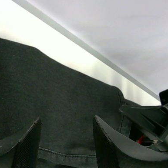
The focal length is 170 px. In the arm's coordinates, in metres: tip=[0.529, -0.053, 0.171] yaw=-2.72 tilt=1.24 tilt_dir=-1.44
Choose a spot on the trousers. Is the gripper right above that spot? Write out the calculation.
Trousers: at (48, 98)
Where the gripper would land: (1, 130)
Offset right in the image ≈ 0.060 m
Offset up in the image ≈ 0.054 m
Image right, in the arm's axes = (cos(yaw), sin(yaw)) = (cos(-2.72), sin(-2.72)) = (-0.912, -0.409)
Image up, in the arm's axes = (-sin(yaw), cos(yaw)) = (0.409, -0.912)
Move = offset right × image right + offset up × image up = 0.060 × (-0.912, -0.409) + 0.054 × (0.409, -0.912) = (-0.033, -0.074) m
New position = tip + move = (0.529, -0.053) + (-0.033, -0.074) = (0.496, -0.127) m
Distance to move = √((-0.033)² + (-0.074)²) = 0.081 m
Lined up (within 0.02 m)? 0.081 ≥ 0.02, so no
